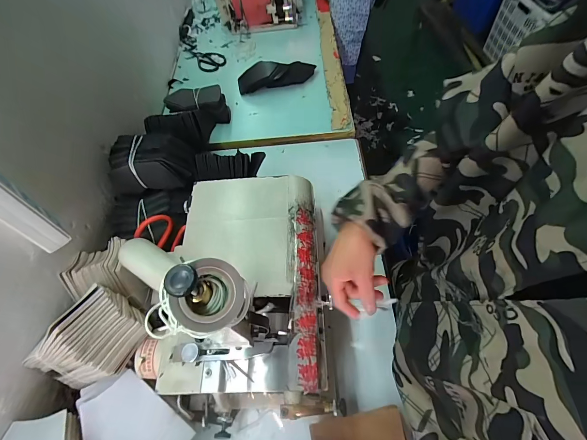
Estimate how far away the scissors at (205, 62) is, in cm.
97.3
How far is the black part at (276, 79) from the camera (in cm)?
86.4
